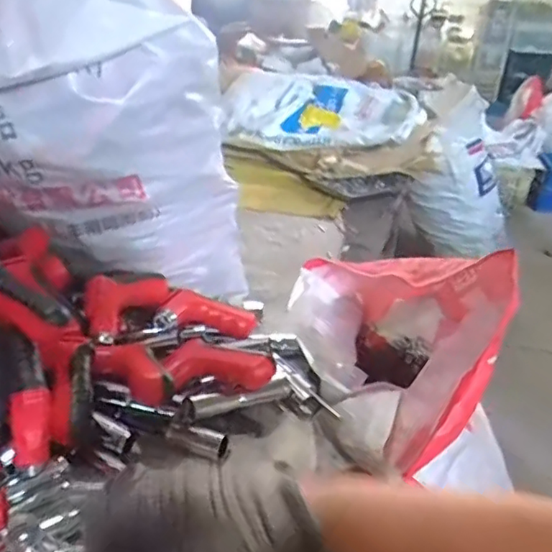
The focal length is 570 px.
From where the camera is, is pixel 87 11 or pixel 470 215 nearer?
pixel 87 11

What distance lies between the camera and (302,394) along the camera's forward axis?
67.6cm

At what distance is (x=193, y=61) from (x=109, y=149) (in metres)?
0.159

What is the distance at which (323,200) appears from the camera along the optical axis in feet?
4.908

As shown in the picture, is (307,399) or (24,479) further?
(307,399)

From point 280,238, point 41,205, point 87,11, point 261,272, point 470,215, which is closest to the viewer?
point 87,11

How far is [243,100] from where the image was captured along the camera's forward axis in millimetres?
1820

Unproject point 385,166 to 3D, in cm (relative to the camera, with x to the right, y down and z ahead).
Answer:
(32.9, -32.9, 171.0)

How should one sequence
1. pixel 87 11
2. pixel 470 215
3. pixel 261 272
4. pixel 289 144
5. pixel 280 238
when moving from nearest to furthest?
pixel 87 11 → pixel 261 272 → pixel 280 238 → pixel 289 144 → pixel 470 215

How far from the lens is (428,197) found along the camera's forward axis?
2.218m

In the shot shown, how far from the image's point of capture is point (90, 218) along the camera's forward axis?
0.728 metres

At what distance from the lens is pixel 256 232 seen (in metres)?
1.190

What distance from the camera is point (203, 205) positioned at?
81.4 centimetres

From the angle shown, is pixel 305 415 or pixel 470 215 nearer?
pixel 305 415

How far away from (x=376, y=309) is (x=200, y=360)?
417 mm

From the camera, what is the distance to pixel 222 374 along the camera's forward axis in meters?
0.627

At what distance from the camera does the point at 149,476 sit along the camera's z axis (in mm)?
567

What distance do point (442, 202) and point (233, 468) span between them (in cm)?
183.5

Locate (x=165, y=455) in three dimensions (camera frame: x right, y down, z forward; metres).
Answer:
(-0.118, 0.191, 0.608)

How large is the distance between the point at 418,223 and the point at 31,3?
1867 mm

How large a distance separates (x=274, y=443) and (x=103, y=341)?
223mm

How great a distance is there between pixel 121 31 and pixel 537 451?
4.863ft

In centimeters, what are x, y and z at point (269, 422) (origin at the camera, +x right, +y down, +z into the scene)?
(-0.7, 17.6, 68.1)
